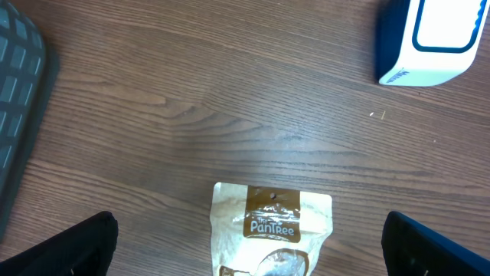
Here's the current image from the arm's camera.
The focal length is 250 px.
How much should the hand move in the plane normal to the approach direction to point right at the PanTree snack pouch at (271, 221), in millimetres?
Move the gripper 32 millimetres right and 157 millimetres down.
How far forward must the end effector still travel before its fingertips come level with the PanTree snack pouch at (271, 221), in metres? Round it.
0.16 metres in the pointing direction.
